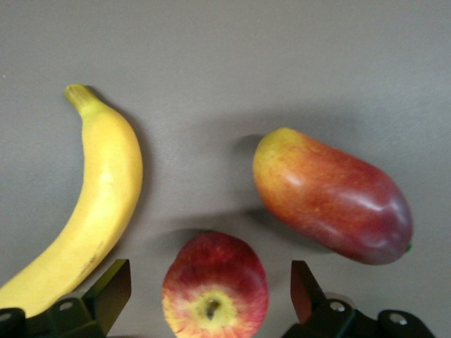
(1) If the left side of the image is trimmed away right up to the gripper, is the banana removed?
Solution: Yes.
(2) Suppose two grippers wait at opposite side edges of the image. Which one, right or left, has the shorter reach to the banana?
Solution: Left.
